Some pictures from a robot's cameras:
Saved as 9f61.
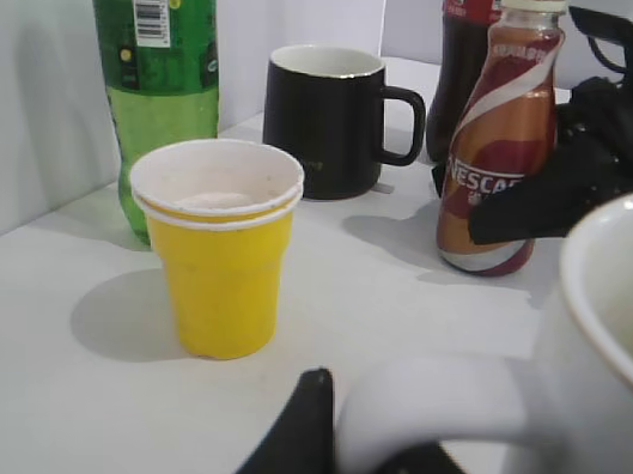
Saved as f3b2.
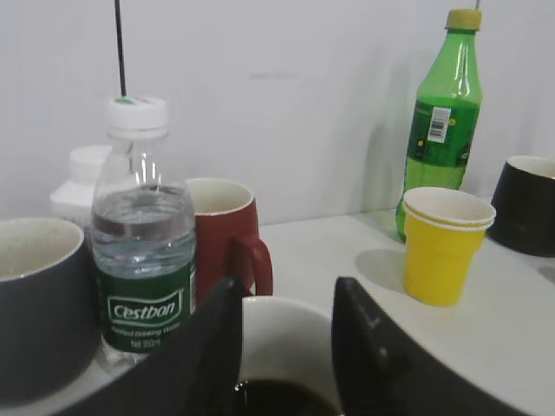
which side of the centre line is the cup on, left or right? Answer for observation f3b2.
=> right
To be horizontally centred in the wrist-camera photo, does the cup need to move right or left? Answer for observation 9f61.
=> right
